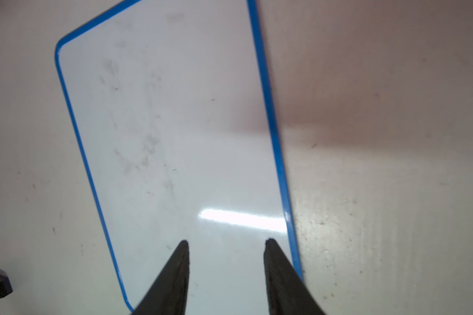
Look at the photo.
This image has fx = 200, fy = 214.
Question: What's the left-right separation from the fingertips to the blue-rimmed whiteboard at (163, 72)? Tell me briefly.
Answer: Best guess: 5.9 centimeters to the left.

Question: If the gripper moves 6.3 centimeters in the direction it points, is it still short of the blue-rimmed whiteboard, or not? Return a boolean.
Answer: True

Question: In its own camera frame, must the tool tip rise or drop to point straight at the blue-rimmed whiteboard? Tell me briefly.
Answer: Go up.

